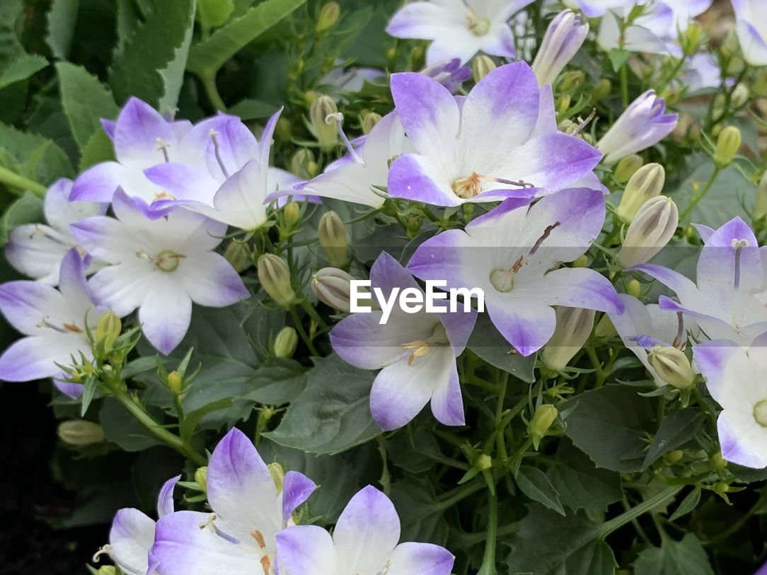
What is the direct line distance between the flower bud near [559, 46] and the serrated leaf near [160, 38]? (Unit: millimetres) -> 128
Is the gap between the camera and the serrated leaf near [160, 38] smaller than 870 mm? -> yes
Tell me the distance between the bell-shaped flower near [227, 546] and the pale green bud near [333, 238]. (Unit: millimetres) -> 74
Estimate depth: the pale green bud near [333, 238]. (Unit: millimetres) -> 326
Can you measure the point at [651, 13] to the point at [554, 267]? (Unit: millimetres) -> 120
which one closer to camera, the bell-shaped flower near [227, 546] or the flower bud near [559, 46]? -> bell-shaped flower
